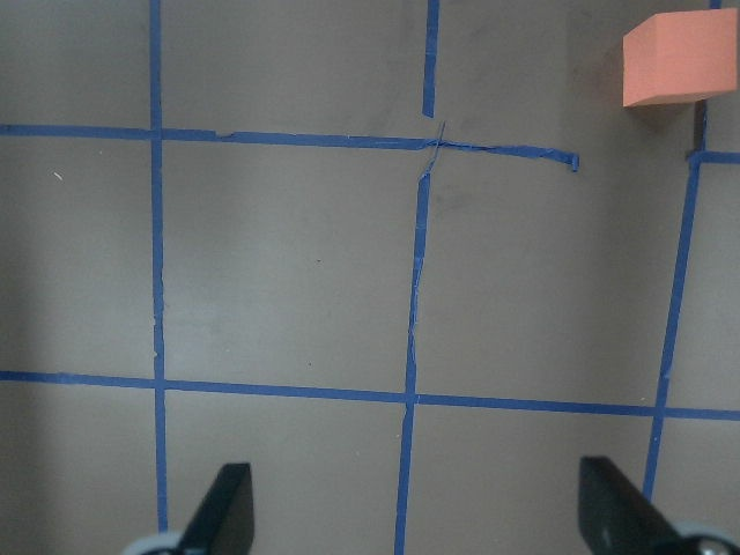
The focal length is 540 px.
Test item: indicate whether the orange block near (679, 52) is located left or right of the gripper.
right
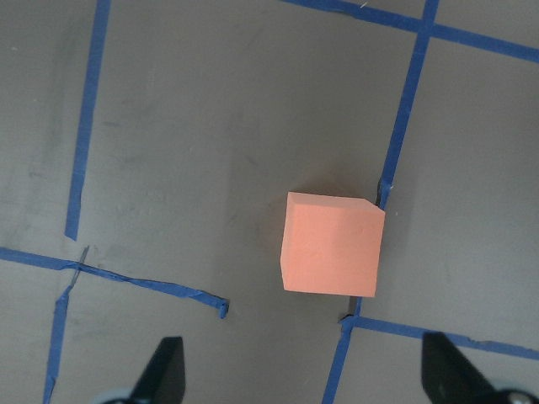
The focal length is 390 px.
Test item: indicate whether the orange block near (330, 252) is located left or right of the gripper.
right
